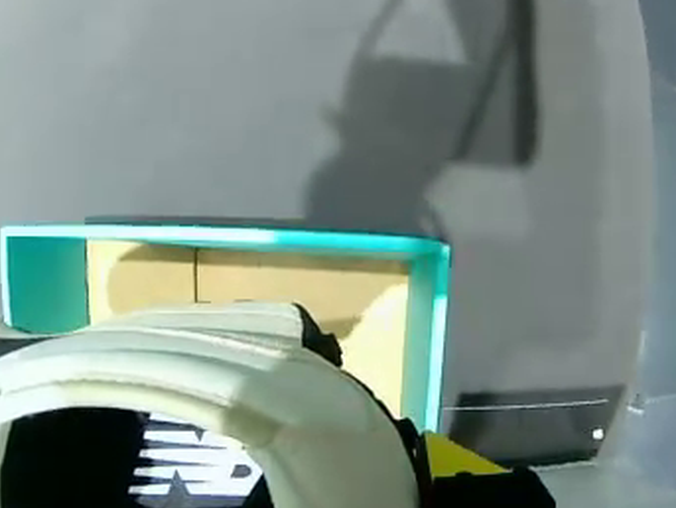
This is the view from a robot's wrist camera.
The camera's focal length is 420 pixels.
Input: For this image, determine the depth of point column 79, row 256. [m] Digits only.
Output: 0.399
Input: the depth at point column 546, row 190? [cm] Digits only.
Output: 39.1
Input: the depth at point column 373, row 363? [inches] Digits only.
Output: 15.8
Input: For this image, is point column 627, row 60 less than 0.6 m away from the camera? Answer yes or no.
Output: yes
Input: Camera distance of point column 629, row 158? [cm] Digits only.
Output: 38.3
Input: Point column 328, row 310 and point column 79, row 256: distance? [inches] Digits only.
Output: 11.2
